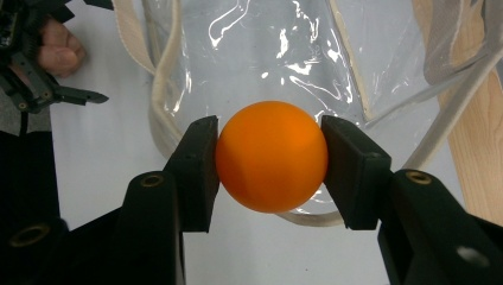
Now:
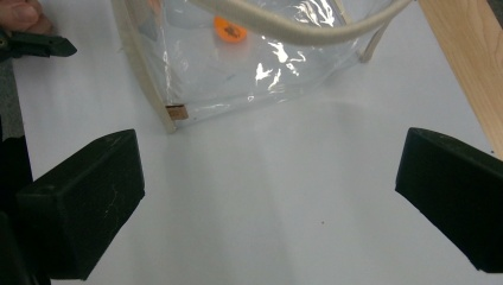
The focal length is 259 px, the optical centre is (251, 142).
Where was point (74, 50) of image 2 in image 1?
[106, 98]
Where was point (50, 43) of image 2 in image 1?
[88, 98]
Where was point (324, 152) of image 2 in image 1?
[319, 208]
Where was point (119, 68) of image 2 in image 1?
[142, 102]
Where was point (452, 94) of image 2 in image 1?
[446, 169]
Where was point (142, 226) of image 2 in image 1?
hidden
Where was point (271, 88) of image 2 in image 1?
hidden
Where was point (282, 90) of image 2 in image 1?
hidden
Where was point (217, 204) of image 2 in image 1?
[217, 241]
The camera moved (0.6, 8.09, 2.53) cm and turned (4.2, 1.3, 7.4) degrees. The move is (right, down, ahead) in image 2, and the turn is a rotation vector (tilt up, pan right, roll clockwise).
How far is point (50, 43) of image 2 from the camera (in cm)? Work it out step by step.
Match in image 1: (88, 98)
Lens distortion: small
Without the rotation = (88, 98) rotated by (-4.2, -1.3, -7.4) degrees = (78, 139)
Shift in y = 139 - 43 = 96 px
Pixels from centre = 139 - 142 = -3 px
Depth = (focal length * move down - pixels from centre * move ahead) / shift = (259 * 8.09 - (-3) * 2.53) / 96 = (2095.31 - (-7.59)) / 96 = 2102.9 / 96 = 21.9 cm
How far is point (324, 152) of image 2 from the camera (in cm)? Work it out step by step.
Match in image 1: (319, 208)
Lens distortion: small
Without the rotation = (319, 208) rotated by (-4.2, -1.3, -7.4) degrees = (323, 219)
Shift in y = 219 - 152 = 67 px
Pixels from centre = 219 - 142 = 77 px
Depth = (focal length * move down - pixels from centre * move ahead) / shift = (259 * 8.09 - 77 * 2.53) / 67 = (2095.31 - 194.81) / 67 = 1900.5 / 67 = 28.4 cm
